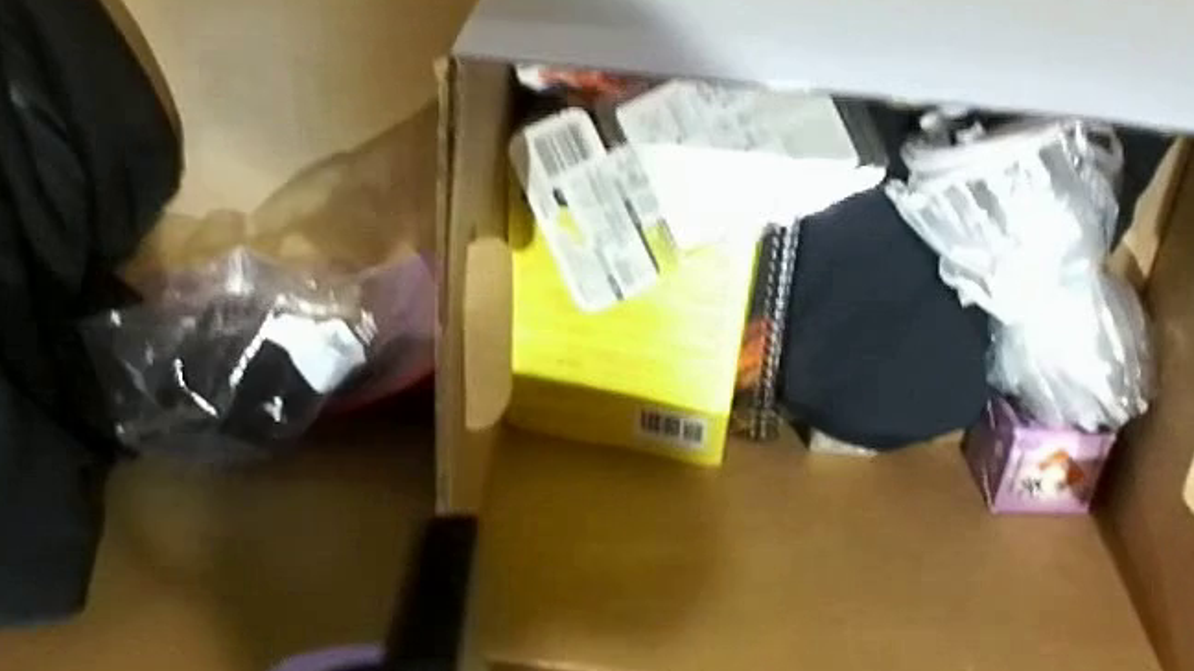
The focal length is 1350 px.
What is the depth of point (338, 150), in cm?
80.3
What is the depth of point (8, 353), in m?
0.676
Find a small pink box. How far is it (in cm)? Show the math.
Location: (1043, 472)
Edge pixels: (961, 447), (1098, 486)
Span in the image = sqrt((1098 - 961)^2 + (486 - 447)^2) = 142 px
Physical span ≈ 8.5 cm
Depth = focal length * physical span / span in the image = 1350 * 8.5 / 142 = 80.8 cm
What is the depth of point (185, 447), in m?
0.815
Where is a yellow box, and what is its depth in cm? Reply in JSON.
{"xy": [629, 341], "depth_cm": 79.2}
